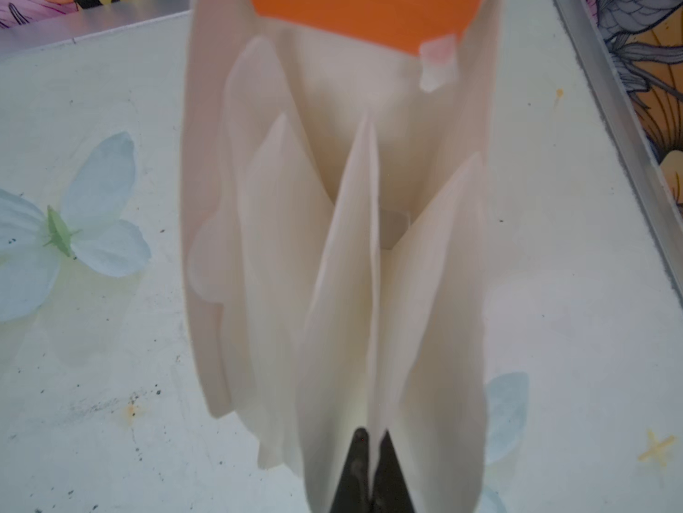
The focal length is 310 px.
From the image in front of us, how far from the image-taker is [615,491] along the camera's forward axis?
5.82 inches

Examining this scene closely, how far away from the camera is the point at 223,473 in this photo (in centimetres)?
16.4

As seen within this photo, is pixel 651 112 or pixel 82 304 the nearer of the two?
pixel 82 304

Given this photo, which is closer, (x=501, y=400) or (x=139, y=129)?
(x=501, y=400)

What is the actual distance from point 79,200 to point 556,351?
0.945ft

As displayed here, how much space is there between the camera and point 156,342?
179 millimetres

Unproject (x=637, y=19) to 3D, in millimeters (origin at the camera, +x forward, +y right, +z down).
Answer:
(220, 224, -168)

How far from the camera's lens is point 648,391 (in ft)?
0.511

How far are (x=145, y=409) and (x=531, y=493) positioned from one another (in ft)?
0.688

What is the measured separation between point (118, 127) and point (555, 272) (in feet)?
0.903

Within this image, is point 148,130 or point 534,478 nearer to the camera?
point 534,478

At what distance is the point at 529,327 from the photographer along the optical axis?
167mm

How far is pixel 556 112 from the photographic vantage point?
0.189m

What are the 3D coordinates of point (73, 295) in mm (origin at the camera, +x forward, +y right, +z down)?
(188, -148, 21)

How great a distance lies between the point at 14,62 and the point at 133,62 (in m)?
0.073

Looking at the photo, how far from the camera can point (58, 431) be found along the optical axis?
0.572 ft

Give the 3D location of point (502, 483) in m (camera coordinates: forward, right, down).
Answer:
(0.153, 0.086, 0.112)

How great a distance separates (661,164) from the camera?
22.4cm

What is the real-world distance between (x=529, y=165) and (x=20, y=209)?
303 millimetres

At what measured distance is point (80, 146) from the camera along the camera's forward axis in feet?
0.672

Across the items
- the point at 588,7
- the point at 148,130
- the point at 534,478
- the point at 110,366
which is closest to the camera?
the point at 534,478

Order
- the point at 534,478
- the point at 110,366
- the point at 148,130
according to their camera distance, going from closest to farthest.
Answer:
1. the point at 534,478
2. the point at 110,366
3. the point at 148,130

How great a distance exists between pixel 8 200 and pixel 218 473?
0.191 m
